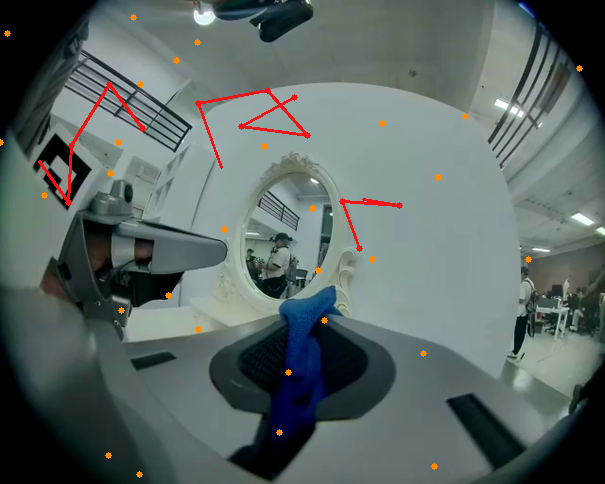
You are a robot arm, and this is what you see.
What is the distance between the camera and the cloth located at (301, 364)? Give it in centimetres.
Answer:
7.9
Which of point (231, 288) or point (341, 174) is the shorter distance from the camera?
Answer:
point (341, 174)
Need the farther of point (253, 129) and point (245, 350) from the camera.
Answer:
point (253, 129)
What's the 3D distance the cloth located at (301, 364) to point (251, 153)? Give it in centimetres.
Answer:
109.9
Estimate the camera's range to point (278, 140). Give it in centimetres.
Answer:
77.3
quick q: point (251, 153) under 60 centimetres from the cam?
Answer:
No
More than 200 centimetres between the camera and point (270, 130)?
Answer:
No
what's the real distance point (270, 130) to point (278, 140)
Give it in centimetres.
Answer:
17.5
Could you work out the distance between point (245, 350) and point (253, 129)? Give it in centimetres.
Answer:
134.5
